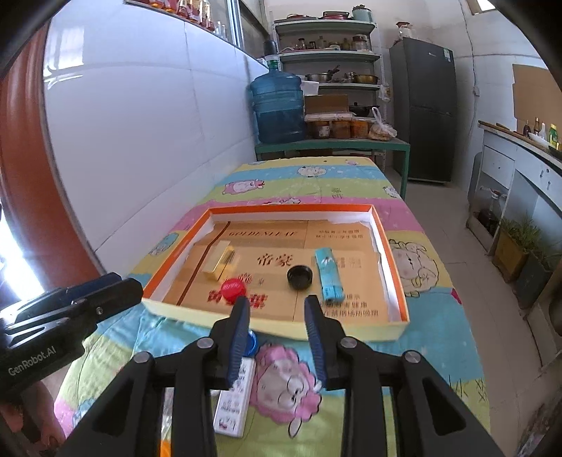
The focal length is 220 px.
Query: Would you say the dark fridge @ [423, 109] lies more than 70cm from where the camera is? Answer yes or no.
Result: Yes.
Query: As seen in the photo, which lies farther from the camera: the white pack @ [234, 401] or the black cap @ [300, 275]?
Result: The black cap.
Query: Tell me how far it is between the surface at [376, 87] and the gold box @ [220, 262].
Result: 213.0cm.
Query: Could you figure out which of the gold box @ [220, 262] and the shallow orange-rimmed box @ [390, 260] is farther away?
Result: The gold box.
Query: need distance the red cap @ [233, 288] to the colourful cartoon cloth @ [309, 175]
Result: 43.3cm.
Query: the teal pack @ [328, 273] or the colourful cartoon cloth @ [309, 175] nearer to camera
Result: The teal pack.
Query: the camera and the surface at [268, 391] less than 30cm apart? Answer yes or no.
Result: Yes.
Query: Tell which is farther away: the red cap @ [233, 288] or the surface at [432, 103].
Result: The surface at [432, 103].
